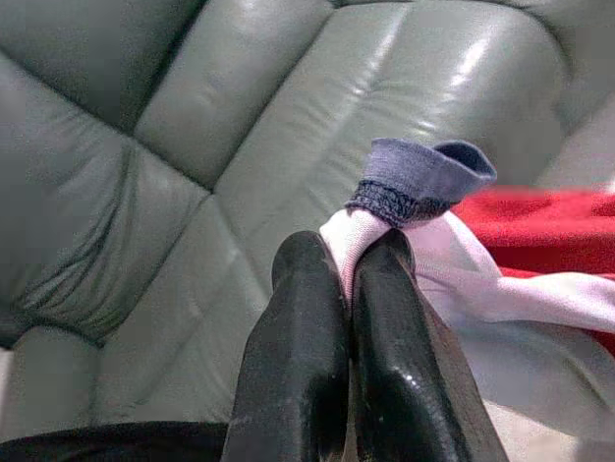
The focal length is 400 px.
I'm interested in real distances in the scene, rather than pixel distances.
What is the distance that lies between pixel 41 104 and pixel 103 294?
0.443 m

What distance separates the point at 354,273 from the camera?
0.077 m

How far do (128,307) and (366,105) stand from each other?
725mm

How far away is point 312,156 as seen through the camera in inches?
27.07

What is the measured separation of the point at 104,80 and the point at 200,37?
0.233 m

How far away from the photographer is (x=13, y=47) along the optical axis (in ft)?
2.708

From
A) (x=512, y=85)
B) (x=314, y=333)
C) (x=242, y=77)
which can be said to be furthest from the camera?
(x=242, y=77)

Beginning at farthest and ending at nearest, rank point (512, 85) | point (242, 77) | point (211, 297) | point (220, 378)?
point (242, 77) → point (211, 297) → point (220, 378) → point (512, 85)

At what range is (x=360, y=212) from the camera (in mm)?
81

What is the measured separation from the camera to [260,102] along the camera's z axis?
89.7 cm

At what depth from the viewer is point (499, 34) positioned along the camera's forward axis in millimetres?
526

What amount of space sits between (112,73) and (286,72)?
38.4cm

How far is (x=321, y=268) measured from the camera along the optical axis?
0.073m

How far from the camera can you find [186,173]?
948mm

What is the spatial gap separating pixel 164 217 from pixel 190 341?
335 mm

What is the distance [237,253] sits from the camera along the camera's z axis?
743 millimetres

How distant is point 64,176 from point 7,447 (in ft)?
1.908

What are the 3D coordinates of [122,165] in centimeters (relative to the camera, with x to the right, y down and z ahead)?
(-43.2, -15.2, 91.5)

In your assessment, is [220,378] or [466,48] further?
[220,378]

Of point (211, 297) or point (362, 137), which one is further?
point (211, 297)

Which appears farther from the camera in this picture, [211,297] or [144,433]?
[211,297]

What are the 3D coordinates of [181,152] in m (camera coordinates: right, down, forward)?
(-0.298, -0.184, 0.927)

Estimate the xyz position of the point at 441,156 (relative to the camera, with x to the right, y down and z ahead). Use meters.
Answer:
(0.026, -0.014, 0.076)
